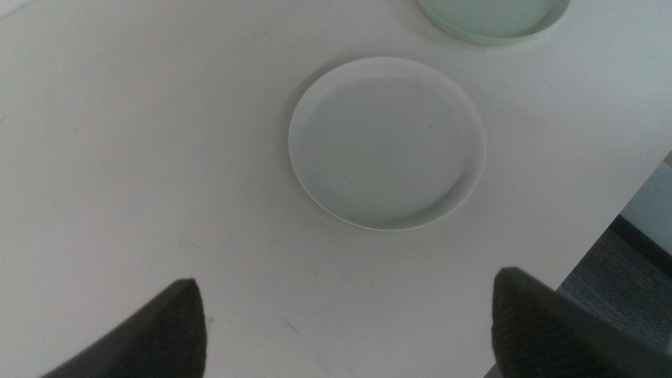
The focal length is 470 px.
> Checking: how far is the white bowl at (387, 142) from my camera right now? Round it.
I'd say 47 centimeters.
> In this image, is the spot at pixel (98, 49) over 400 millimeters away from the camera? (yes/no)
Yes
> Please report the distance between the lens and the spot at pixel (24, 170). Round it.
Close to 46 centimeters.
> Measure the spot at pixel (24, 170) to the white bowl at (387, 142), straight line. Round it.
About 35 centimeters, straight-line.
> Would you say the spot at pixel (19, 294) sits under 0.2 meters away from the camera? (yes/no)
No
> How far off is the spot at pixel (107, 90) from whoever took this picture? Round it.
Looks like 50 centimeters.
